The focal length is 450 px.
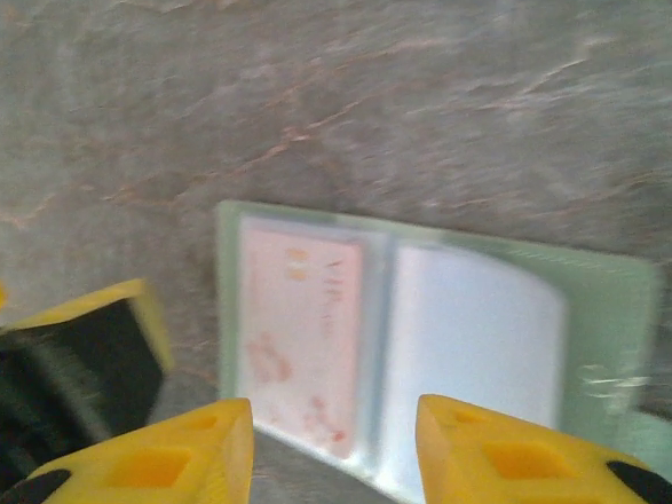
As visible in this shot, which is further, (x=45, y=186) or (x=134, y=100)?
(x=45, y=186)

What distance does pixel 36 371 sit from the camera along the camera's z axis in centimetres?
12.6

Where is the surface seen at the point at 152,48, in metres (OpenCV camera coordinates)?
(-0.092, -0.102, 0.222)

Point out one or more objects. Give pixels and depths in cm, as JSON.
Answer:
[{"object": "open card holder", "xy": [625, 343], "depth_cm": 12.3}]

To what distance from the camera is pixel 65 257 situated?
0.996ft

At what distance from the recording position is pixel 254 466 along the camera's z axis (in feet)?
0.720

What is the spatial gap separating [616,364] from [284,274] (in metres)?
0.113

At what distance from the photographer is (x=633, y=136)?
116mm

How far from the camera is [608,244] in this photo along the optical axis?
0.401 ft

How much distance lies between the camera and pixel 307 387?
179mm

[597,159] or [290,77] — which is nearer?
[597,159]

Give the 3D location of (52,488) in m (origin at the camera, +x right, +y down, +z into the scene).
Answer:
(-0.038, 0.032, 0.060)

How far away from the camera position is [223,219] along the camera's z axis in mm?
208

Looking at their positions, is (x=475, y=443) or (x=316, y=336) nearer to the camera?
(x=475, y=443)

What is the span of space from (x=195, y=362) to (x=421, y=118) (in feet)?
0.556

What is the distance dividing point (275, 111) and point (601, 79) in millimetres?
116

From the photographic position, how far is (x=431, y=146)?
0.482 feet

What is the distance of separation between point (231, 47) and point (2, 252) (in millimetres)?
306
